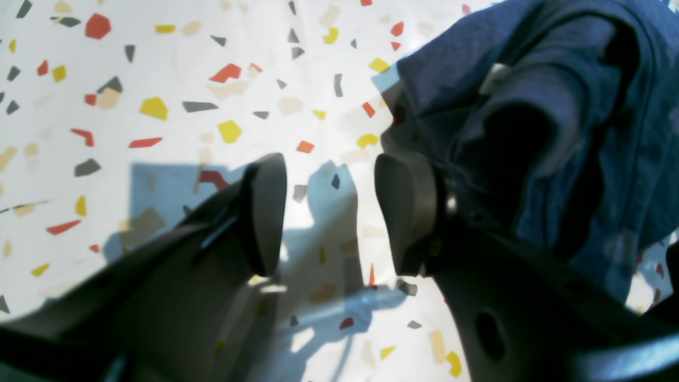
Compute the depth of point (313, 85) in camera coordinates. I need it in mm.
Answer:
Roughly 160 mm.
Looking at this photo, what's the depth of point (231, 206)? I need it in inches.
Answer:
I'd say 3.3 in.
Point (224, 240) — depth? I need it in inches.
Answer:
3.1 in.
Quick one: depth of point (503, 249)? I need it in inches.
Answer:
Somewhere near 2.6 in.
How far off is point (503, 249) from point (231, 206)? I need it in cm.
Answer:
Around 7.1 cm, point to point.
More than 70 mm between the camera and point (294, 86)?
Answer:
Yep
